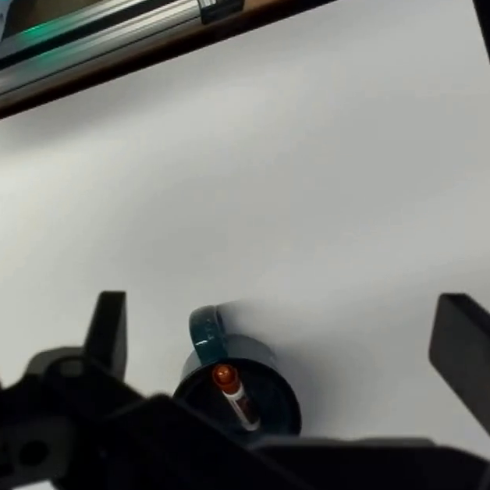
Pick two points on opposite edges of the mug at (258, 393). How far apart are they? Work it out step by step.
True size: about 9.9 cm
Edges: (193, 351), (300, 420)
Apparent size = sqrt((300 - 193)^2 + (420 - 351)^2) = 127 px
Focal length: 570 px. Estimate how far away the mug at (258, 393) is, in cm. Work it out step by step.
Distance = focal length * true size / apparent size = 570 * 9.9 / 127 = 44.4 cm
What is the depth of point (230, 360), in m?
0.444
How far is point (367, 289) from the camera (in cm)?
52.1
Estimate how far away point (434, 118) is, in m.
0.501
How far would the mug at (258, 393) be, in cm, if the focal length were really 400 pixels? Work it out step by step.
Distance = focal length * true size / apparent size = 400 * 9.9 / 127 = 31.2 cm
